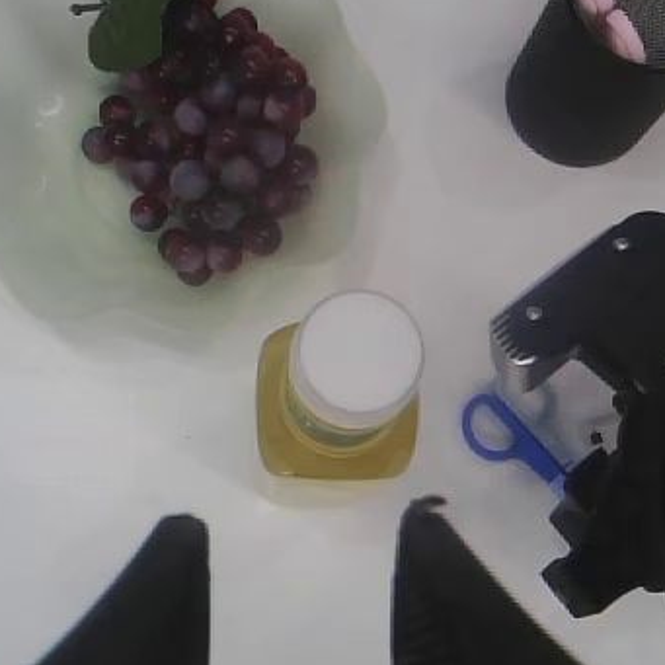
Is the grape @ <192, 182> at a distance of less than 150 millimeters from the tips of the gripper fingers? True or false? False.
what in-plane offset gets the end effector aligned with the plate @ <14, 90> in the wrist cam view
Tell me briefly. I'd say 143 millimeters to the left and 11 millimeters up.
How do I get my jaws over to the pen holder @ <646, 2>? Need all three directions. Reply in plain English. About 164 millimeters to the right, 54 millimeters up and 377 millimeters forward.
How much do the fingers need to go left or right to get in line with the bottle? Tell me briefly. 12 millimeters to the right.
